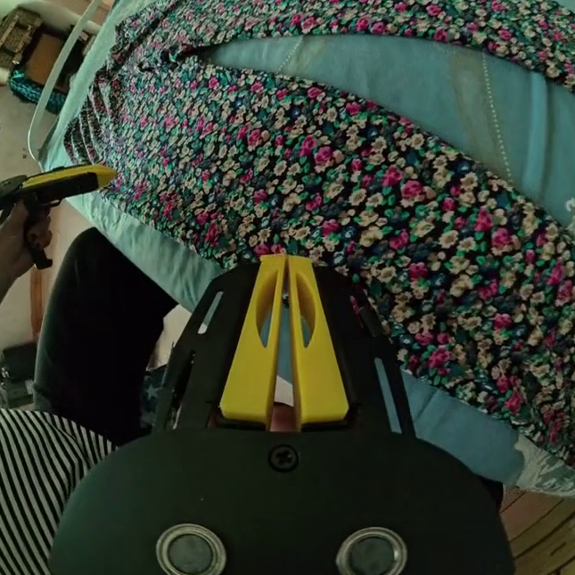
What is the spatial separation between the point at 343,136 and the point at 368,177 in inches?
1.50

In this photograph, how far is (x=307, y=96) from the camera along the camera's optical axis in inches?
6.59

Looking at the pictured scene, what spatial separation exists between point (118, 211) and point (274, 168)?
0.825 feet

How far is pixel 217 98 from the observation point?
208 millimetres

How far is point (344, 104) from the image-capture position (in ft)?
0.509

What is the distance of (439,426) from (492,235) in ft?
0.465

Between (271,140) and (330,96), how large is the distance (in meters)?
0.061

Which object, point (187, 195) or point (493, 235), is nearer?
point (493, 235)

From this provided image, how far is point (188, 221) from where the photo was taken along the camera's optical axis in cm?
22.0

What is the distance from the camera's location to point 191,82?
8.79 inches

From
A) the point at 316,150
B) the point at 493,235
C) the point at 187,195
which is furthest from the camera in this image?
the point at 187,195

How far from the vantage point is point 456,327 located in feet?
0.448

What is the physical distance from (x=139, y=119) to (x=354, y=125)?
1.024 feet

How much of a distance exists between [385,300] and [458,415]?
0.110 metres

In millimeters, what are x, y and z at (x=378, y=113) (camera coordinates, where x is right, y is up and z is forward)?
(67, 124, 146)

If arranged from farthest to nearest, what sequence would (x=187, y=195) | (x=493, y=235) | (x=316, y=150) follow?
(x=187, y=195) > (x=316, y=150) > (x=493, y=235)

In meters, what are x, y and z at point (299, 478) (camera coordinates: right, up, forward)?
(0.003, -0.040, 0.044)

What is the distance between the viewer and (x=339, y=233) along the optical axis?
0.164 meters

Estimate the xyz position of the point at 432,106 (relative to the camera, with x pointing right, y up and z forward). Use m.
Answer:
(0.111, 0.132, 0.137)

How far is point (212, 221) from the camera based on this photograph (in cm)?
20.9

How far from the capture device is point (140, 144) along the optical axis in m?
0.268

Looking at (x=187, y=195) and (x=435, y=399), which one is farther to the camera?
(x=187, y=195)

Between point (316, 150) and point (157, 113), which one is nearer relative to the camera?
point (316, 150)
